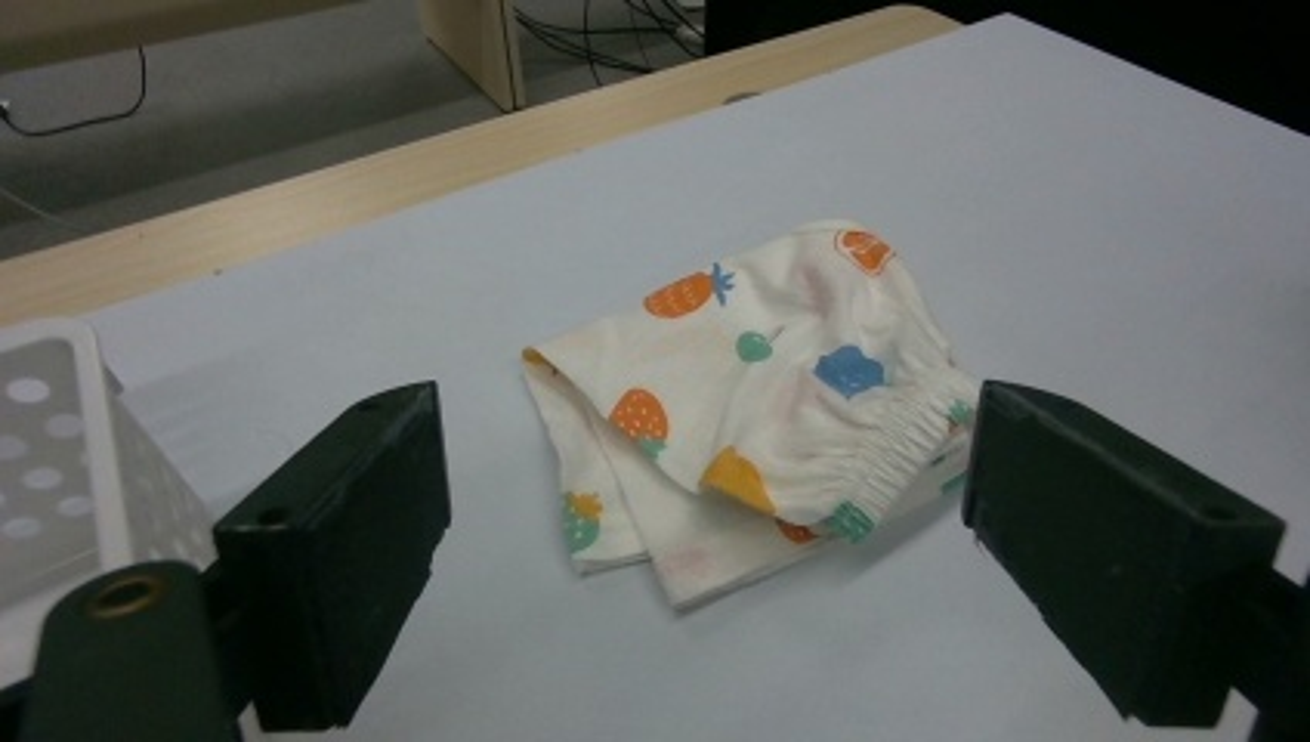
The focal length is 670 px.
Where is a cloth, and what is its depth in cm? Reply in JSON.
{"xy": [749, 384], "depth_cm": 25.2}
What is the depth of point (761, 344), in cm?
26.8
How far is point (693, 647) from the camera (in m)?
0.207
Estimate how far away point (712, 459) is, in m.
0.230
